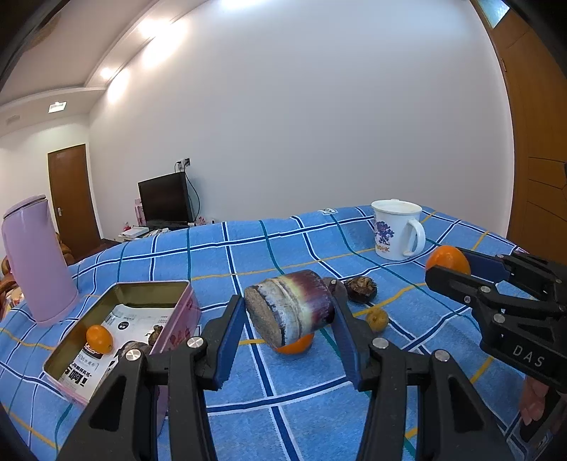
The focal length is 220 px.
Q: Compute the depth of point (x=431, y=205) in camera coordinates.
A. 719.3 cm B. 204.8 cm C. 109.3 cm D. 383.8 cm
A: C. 109.3 cm
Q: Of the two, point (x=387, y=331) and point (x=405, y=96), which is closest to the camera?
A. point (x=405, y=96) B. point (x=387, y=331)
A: B. point (x=387, y=331)
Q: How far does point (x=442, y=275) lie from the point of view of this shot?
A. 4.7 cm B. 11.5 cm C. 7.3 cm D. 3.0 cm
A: B. 11.5 cm
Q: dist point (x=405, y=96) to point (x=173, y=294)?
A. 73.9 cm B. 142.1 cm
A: B. 142.1 cm
